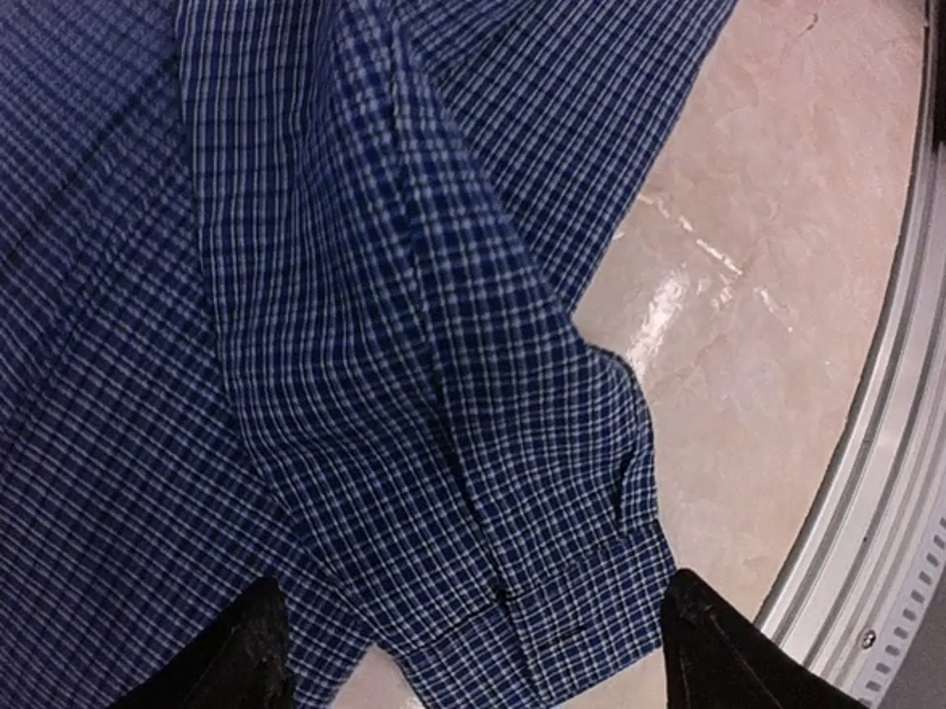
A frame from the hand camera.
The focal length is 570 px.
[request] How far laterally do the gripper fingers have to travel to be aligned with the metal rail @ [900, 468]?
[reply] 0.222 m right or so.
[request] How far is the fingertip position from the sleeve cuff @ [594, 597]?
[reply] The fingertips are 0.108 m from the sleeve cuff @ [594, 597].
[request] Along the tool's pointing axis, how far past the tip is the metal rail @ [900, 468]?
[reply] Close to 0.107 m.
